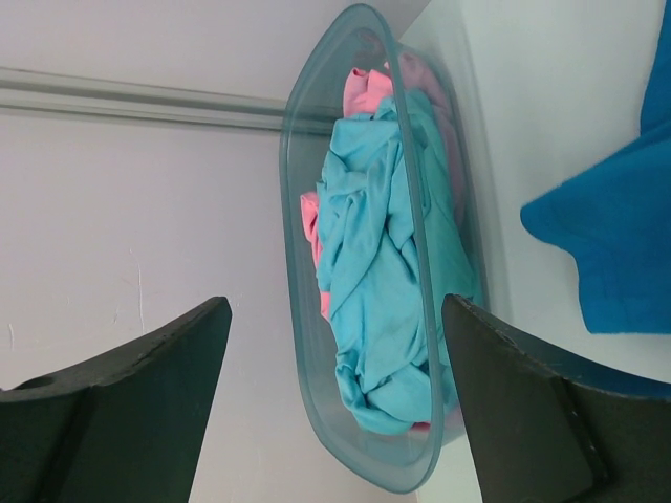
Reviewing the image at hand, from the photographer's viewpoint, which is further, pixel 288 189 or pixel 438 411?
pixel 288 189

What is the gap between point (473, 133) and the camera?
304 mm

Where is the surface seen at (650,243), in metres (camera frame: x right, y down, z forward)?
(0.134, -0.005, 0.174)

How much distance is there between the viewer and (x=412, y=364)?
303 millimetres

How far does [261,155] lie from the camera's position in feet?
1.574

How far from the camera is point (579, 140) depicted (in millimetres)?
229

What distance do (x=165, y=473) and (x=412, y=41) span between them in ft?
1.249

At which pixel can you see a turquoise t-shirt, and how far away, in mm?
(377, 283), 345 mm

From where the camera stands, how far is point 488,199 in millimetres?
293

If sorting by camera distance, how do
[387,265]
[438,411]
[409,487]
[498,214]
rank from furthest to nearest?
[387,265] → [498,214] → [409,487] → [438,411]

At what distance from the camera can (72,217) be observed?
0.387 meters

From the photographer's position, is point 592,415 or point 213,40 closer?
point 592,415

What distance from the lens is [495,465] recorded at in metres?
0.100

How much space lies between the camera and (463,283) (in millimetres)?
276

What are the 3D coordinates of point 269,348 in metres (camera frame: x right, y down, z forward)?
(-0.075, 0.102, 0.444)

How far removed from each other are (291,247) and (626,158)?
1.140ft

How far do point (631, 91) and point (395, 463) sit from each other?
0.874 ft

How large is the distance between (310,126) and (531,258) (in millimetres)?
297
